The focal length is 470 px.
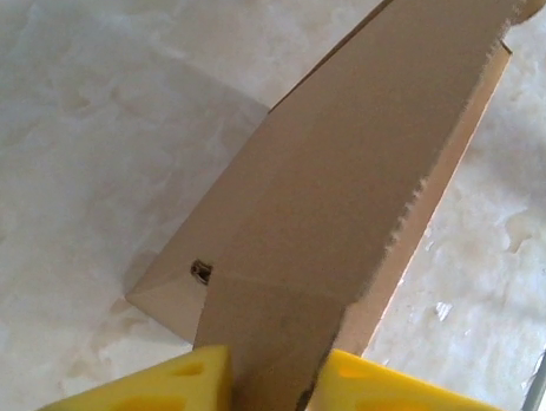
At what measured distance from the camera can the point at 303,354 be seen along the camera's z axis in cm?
7.5

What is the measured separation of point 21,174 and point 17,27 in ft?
0.28

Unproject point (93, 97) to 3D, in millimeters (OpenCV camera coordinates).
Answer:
(-103, -62, 263)

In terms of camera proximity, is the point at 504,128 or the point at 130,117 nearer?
the point at 130,117

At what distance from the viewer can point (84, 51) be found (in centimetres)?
26.6

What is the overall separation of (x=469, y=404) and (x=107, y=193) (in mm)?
227

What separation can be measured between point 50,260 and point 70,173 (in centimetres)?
4.8

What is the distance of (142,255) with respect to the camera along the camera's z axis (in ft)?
0.84

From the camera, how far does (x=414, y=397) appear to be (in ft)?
0.23

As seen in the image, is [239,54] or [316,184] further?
[239,54]

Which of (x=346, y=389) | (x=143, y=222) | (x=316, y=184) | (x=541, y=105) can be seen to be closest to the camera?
(x=346, y=389)

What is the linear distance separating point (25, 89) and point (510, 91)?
39.3 cm

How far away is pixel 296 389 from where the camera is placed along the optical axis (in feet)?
0.25

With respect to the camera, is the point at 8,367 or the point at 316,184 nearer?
the point at 316,184

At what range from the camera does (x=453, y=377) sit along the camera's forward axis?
12.99 inches

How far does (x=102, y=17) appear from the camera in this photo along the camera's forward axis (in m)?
0.28

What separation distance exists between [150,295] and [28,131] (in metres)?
0.11

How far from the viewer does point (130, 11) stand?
28.3cm

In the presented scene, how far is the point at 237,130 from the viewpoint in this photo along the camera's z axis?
0.30 metres

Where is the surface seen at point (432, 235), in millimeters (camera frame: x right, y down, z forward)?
(118, 22, 347)

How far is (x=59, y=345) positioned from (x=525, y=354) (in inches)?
13.21

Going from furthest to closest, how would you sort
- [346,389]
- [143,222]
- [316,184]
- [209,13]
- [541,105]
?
[541,105], [209,13], [143,222], [316,184], [346,389]

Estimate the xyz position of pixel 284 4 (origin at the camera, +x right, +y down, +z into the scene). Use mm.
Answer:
(9, -146, 334)
